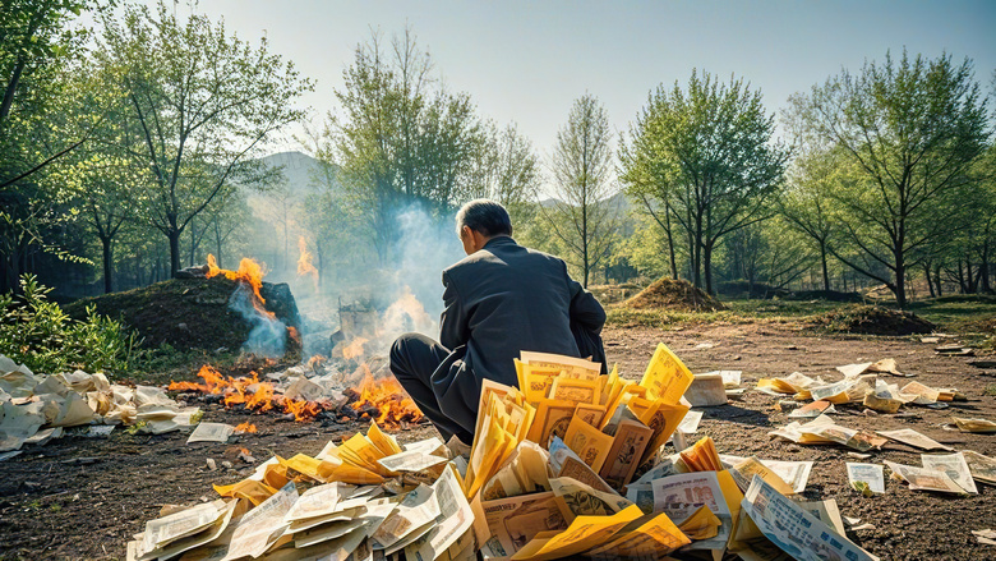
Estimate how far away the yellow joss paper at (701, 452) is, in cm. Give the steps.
Endpoints: (704, 436), (718, 471)
Actual size ≈ 15.9 cm
Size in pixels = sqrt((718 - 704)^2 + (471 - 436)^2) = 38 px
Focal length ≈ 460 px
Depth = focal length * actual size / size in pixels = 460 * 15.9 / 38 = 192.5 cm
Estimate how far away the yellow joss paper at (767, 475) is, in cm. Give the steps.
Endpoints: (743, 460), (788, 496)
Actual size ≈ 27.1 cm
Size in pixels = sqrt((788 - 743)^2 + (496 - 460)^2) = 58 px
Depth = focal length * actual size / size in pixels = 460 * 27.1 / 58 = 214.9 cm
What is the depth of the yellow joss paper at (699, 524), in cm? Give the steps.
Endpoints: (688, 537), (715, 515)
Actual size ≈ 12.0 cm
Size in pixels = sqrt((715 - 688)^2 + (537 - 515)^2) = 35 px
Depth = focal length * actual size / size in pixels = 460 * 12.0 / 35 = 157.7 cm
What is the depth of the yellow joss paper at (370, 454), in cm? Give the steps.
Endpoints: (355, 434), (395, 476)
Actual size ≈ 28.7 cm
Size in pixels = sqrt((395 - 355)^2 + (476 - 434)^2) = 58 px
Depth = focal length * actual size / size in pixels = 460 * 28.7 / 58 = 227.6 cm
